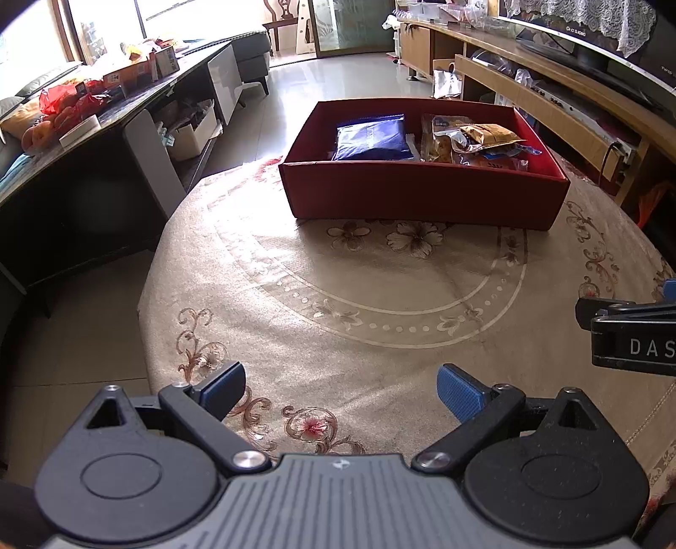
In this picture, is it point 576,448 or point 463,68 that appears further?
point 463,68

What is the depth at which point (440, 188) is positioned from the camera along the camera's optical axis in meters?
0.266

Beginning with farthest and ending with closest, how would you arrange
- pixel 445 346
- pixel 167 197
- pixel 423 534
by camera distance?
pixel 167 197 > pixel 445 346 > pixel 423 534

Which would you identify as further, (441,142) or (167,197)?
(167,197)

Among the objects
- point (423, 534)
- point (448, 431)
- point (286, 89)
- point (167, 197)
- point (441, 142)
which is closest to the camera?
point (423, 534)

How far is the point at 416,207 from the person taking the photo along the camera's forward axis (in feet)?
0.951

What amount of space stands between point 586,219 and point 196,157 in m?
0.921

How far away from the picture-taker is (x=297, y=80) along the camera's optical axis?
64.46 inches

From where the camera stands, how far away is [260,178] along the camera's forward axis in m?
0.385

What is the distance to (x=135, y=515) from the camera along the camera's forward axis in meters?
0.036

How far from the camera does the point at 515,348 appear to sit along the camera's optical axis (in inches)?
8.65

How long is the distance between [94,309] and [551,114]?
116.8cm

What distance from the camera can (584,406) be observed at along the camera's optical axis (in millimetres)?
70

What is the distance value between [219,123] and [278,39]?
2614mm

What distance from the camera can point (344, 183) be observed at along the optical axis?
280mm

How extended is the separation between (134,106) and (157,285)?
384 mm

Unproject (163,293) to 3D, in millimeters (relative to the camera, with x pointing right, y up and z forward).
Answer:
(-184, 1, 292)

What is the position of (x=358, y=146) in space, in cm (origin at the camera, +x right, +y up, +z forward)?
(1.7, 14.3, 28.2)

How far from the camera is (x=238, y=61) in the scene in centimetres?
125.7

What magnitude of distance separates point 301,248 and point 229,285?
0.078m

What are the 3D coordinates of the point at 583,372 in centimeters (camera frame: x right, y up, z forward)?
(20.1, -6.4, 19.7)

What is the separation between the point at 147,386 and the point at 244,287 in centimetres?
41.5
